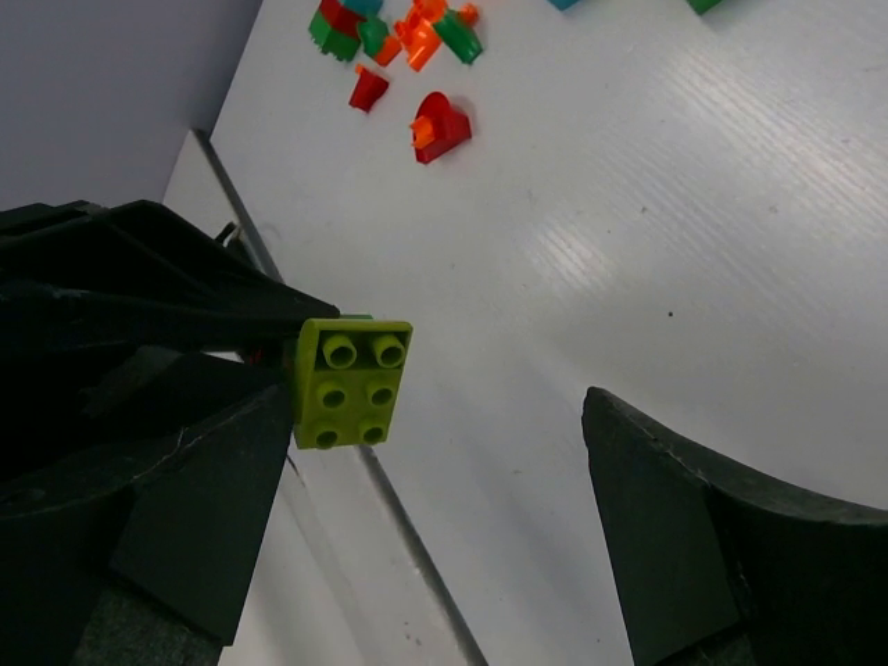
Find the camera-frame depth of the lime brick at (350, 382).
0.173 m
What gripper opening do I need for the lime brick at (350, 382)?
0.033 m
